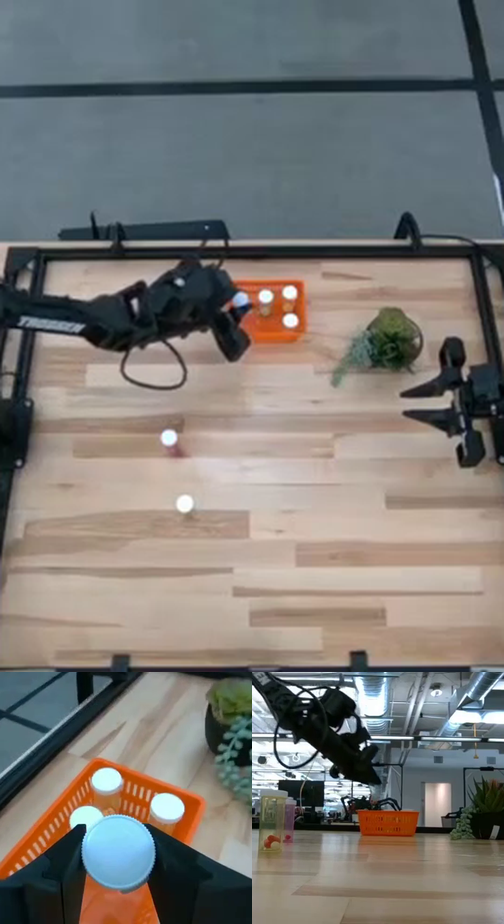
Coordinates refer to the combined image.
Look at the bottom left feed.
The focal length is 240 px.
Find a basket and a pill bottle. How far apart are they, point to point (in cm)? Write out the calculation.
Basket: at (50, 830), depth ≈ 20.4 cm
Pill bottle: at (118, 852), depth ≈ 8.4 cm
Difference across the image ≈ 4.7 cm
Depth difference = 20.4 - 8.4 = 12.0 cm
Distance = sqrt(difference across the image^2 + depth difference^2) = sqrt(4.7^2 + 12.0^2) = 12.9 cm
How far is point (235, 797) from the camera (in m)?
0.268
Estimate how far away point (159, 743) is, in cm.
33.2
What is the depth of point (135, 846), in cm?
8.5
